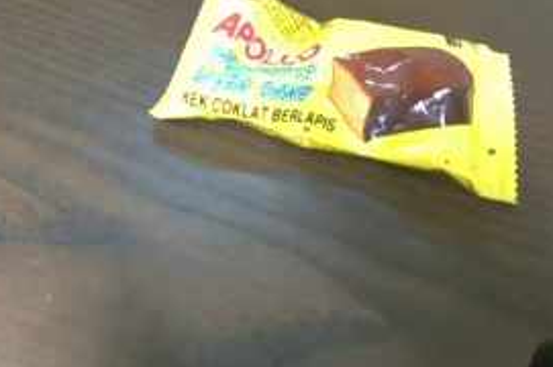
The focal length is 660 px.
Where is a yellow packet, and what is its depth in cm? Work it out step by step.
Position in the image: (380, 92)
Edge pixels: (191, 35), (512, 113)
Span in pixels = √((512 - 191)² + (113 - 35)²) = 330 px
True span ≈ 10.2 cm
Distance = focal length × true span / span in pixels = 660 × 10.2 / 330 = 20.4 cm
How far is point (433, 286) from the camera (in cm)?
19.5
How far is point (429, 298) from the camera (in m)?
0.19
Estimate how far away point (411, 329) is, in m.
0.19
